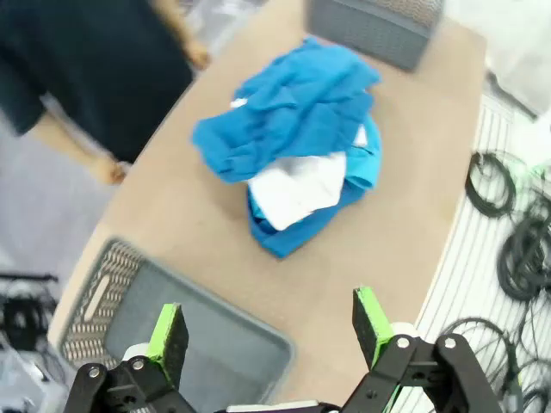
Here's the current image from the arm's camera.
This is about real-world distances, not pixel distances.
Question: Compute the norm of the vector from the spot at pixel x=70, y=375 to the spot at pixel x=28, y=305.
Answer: approx 19.2 inches

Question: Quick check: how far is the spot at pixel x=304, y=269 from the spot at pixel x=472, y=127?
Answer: It's about 18.6 inches.

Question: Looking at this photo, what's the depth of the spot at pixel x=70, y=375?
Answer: Roughly 48.7 inches.

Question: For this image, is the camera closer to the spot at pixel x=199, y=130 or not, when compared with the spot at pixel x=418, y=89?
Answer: Yes.

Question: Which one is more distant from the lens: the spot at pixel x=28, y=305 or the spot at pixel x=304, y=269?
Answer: The spot at pixel x=28, y=305, by depth.

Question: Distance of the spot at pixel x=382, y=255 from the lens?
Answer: Around 19.7 inches.

